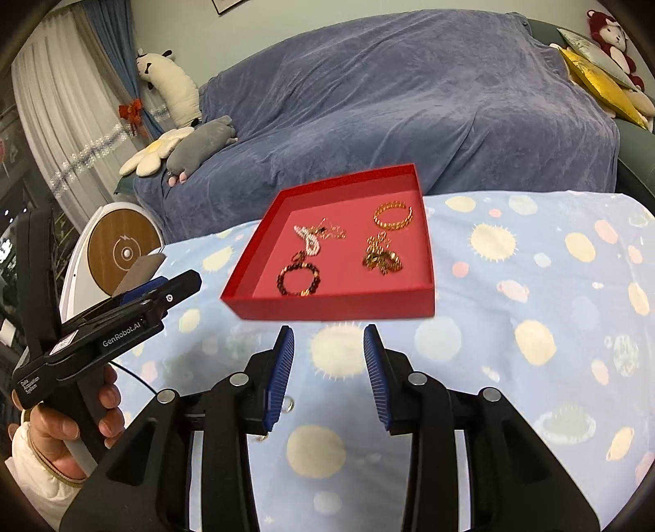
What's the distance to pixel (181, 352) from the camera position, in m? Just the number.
0.304
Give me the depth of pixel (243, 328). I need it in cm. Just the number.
30.2
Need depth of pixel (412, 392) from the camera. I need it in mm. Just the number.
72
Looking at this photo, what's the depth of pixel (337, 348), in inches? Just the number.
9.6
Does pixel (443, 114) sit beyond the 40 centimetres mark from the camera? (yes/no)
yes
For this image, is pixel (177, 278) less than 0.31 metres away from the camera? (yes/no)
yes
